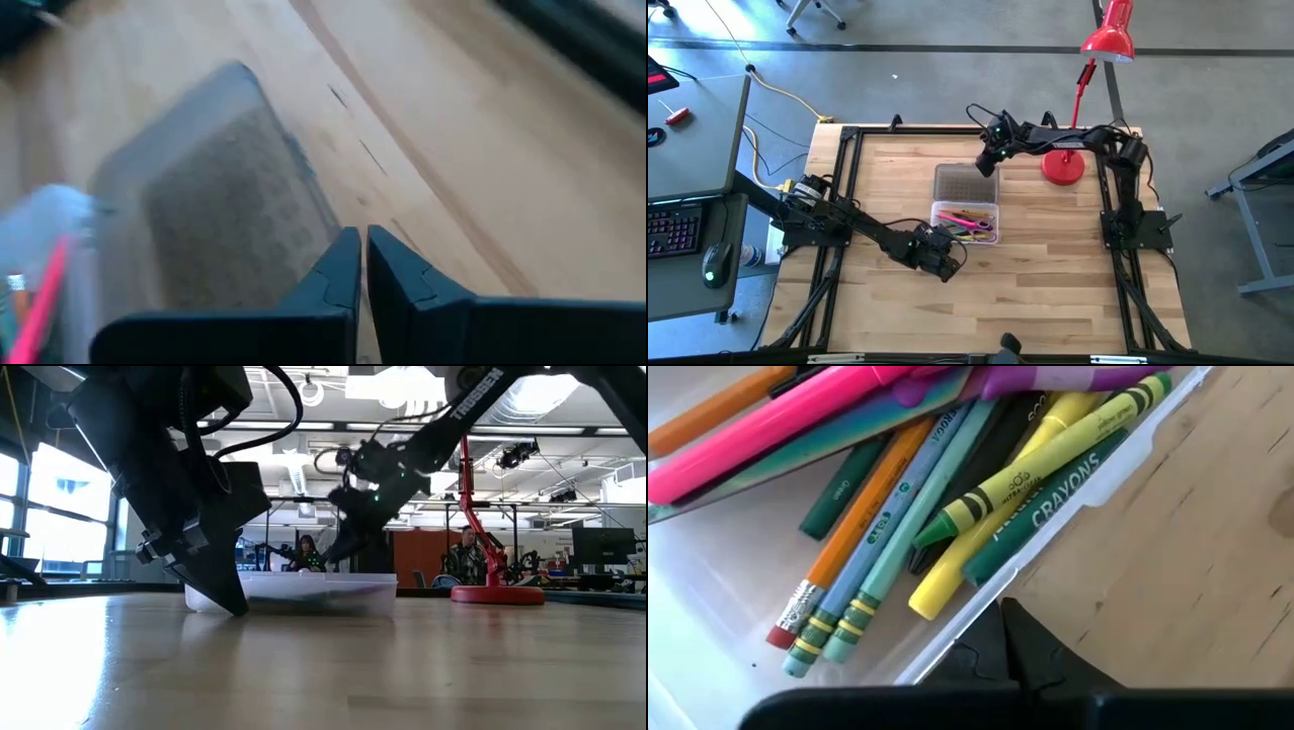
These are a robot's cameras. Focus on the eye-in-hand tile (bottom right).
farthest of the surface at (x=660, y=377) and the surface at (x=841, y=580) = the surface at (x=660, y=377)
farthest of the surface at (x=926, y=567) and the surface at (x=951, y=672) = the surface at (x=926, y=567)
farthest of the surface at (x=910, y=471) and the surface at (x=1293, y=418) = the surface at (x=1293, y=418)
the surface at (x=1293, y=418) to the dark green crayon near (x=1031, y=516) straight line = 11.1 centimetres
camera-to-surface at (x=1233, y=491) distance = 12.2 centimetres
the dark green crayon near (x=1031, y=516) depth value = 10.7 centimetres
measured distance the surface at (x=951, y=672) to the surface at (x=660, y=377) = 14.5 centimetres
